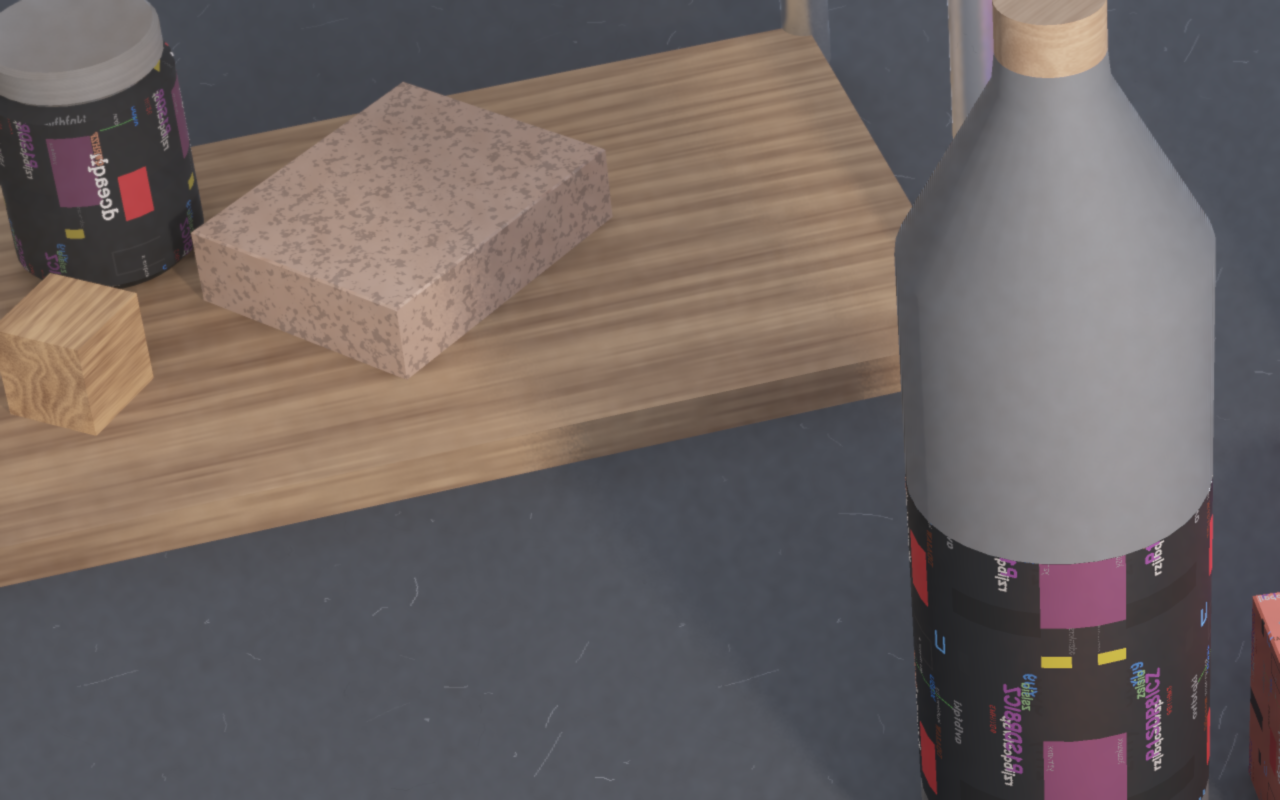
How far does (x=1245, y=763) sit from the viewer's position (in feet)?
3.750

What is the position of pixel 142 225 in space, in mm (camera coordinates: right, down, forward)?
(-192, -67, 1372)

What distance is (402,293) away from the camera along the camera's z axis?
1.312m

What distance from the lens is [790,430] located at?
1.308 metres

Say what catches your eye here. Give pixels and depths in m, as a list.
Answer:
- box (403, 228): 1.348 m
- jar (94, 142): 1.344 m

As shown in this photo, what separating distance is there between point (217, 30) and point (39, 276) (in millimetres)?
231

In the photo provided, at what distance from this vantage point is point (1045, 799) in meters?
1.041

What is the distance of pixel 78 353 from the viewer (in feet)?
4.234

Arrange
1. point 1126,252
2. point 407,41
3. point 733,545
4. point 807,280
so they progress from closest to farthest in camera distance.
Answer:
point 1126,252, point 733,545, point 807,280, point 407,41

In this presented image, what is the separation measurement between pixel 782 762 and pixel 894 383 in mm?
206

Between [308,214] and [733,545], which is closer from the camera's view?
[733,545]

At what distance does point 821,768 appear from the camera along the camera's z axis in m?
1.158

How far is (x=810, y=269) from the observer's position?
136.1 centimetres

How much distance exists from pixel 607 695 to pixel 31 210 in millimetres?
331

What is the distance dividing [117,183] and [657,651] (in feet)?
0.993

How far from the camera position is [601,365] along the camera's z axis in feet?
4.336

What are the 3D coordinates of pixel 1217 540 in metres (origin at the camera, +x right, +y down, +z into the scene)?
(0.201, 0.049, 1.235)

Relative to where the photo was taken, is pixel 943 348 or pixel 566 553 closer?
pixel 943 348
